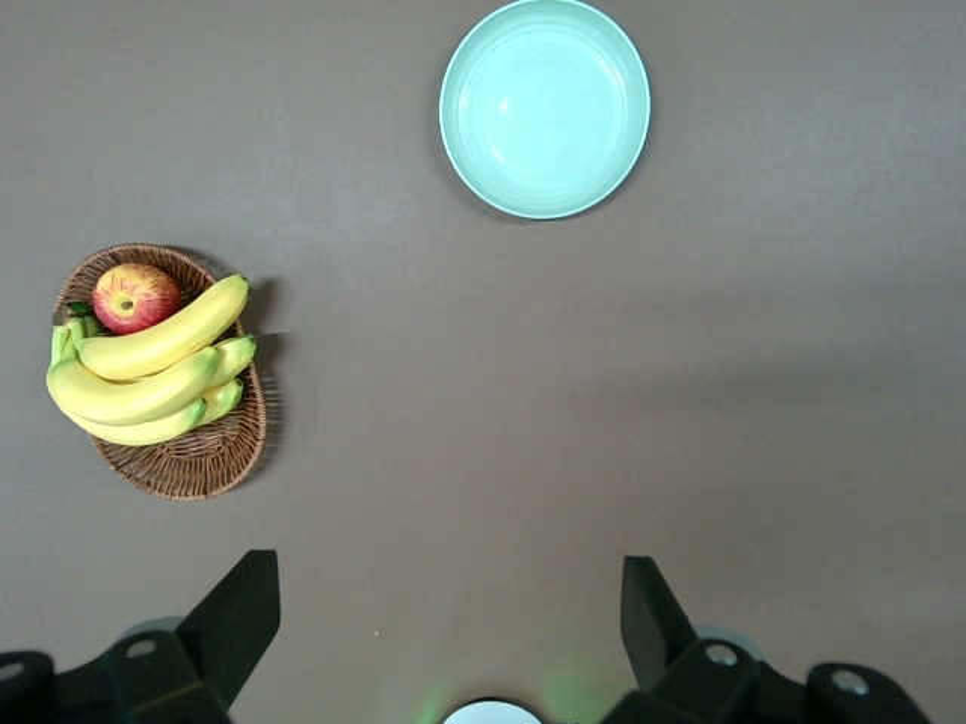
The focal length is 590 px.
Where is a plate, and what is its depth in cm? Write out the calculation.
Position in the image: (544, 106)
Opposite edges: (439, 110), (651, 110)
Apparent span = 651 - 439 = 212 px
Actual span ≈ 20.0 cm
Depth = focal length * actual span / apparent span = 590 * 20.0 / 212 = 55.7 cm
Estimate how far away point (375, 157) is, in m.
0.591
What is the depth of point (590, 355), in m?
0.622
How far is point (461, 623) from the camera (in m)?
0.697
